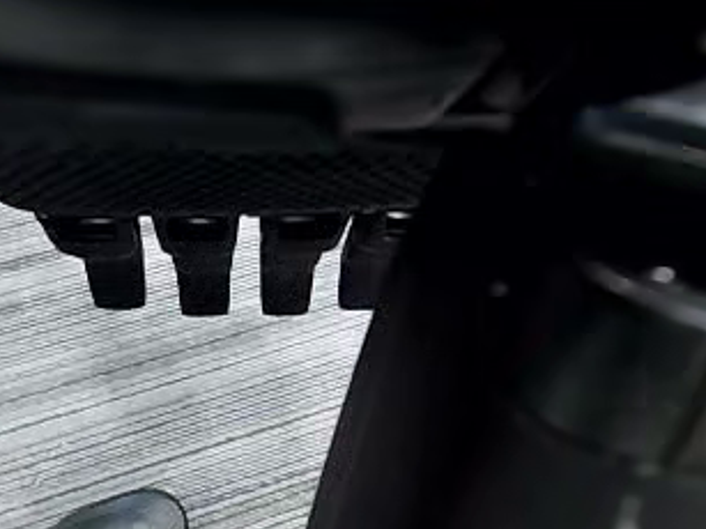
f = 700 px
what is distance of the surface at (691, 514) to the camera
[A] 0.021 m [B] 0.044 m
B
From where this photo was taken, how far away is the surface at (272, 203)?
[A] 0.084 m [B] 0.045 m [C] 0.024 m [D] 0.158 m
A
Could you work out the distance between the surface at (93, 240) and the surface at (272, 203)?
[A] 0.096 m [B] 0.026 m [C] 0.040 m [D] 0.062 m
D
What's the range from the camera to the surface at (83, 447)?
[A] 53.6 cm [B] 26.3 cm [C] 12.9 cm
A
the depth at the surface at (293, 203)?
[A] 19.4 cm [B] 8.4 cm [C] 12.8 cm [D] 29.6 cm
B
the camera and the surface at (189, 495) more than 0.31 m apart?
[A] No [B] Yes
B
